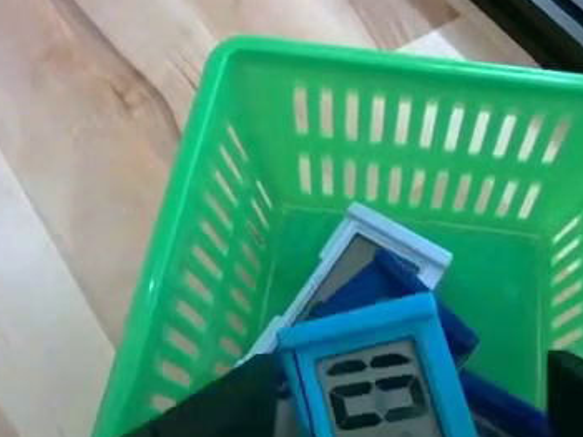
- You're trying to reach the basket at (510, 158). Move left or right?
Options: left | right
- right
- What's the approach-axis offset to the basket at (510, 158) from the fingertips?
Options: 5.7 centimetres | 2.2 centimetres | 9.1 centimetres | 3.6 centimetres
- 5.7 centimetres
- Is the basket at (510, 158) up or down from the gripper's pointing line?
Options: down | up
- up
